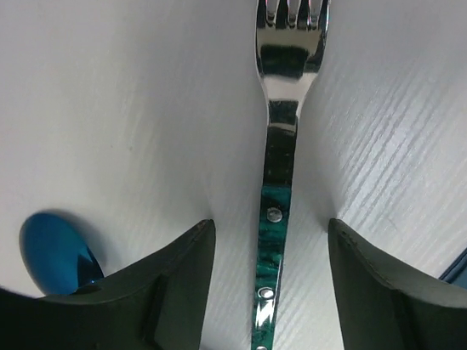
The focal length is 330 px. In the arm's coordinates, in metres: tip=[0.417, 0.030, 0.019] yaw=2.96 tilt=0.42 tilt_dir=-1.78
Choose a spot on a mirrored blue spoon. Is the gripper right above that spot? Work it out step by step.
Mirrored blue spoon: pixel (62, 265)
Spot straight below the gripper: (270, 228)
Error right in the picture ~ -0.095 m
Error up in the picture ~ -0.015 m
Picture right, in the arm's axes = (cos(yaw), sin(yaw)) = (cos(2.96), sin(2.96)) = (-0.984, 0.181)
Picture up, in the arm's axes = (-sin(yaw), cos(yaw)) = (-0.181, -0.984)
Move = error right * picture right + error up * picture up = -0.095 * (-0.984, 0.181) + (-0.015) * (-0.181, -0.984) = (0.096, -0.002) m
Goal = tip + move = (0.417, 0.030) + (0.096, -0.002) = (0.513, 0.028) m
Distance to move = sqrt(0.096**2 + (-0.002)**2) = 0.096 m
Lined up (within 0.02 m)? 0.096 >= 0.02, so no
